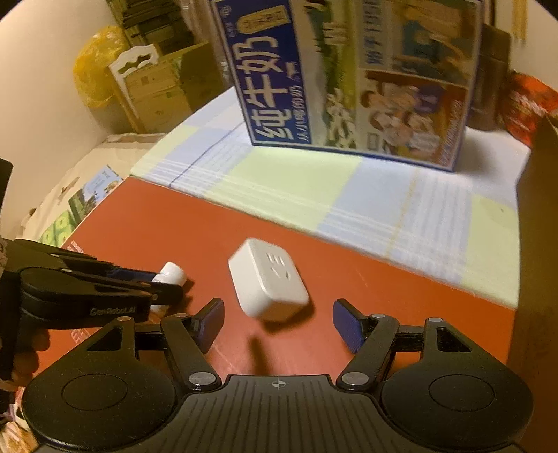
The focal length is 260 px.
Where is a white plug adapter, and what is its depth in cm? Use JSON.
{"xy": [270, 288], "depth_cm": 17.0}
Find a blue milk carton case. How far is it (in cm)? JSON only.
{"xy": [369, 77], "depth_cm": 21.8}
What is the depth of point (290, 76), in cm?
24.9
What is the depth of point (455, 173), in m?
0.265
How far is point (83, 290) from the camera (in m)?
0.109
